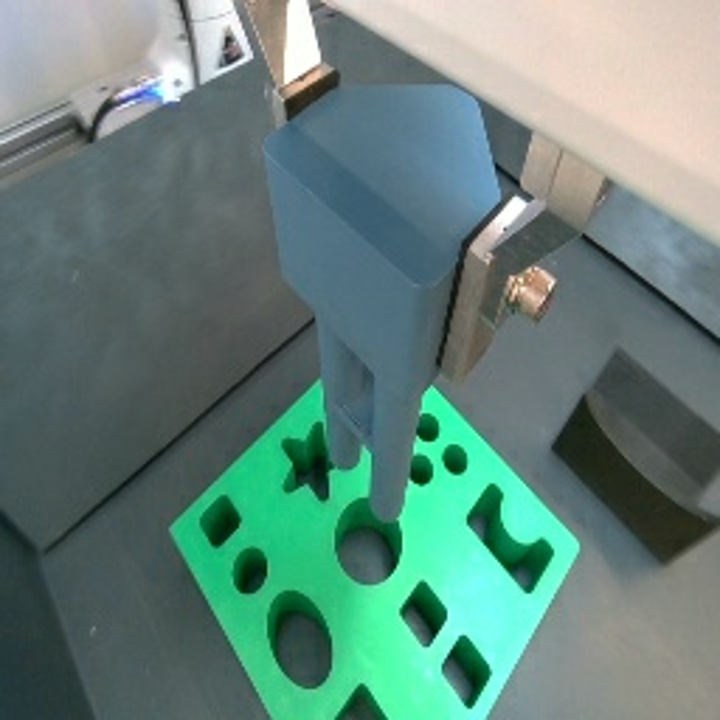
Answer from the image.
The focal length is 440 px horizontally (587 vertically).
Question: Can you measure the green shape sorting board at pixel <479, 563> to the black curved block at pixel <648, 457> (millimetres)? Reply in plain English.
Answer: Straight line: 194 mm.

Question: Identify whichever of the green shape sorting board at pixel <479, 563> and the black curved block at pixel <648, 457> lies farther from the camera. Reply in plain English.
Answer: Looks like the black curved block.

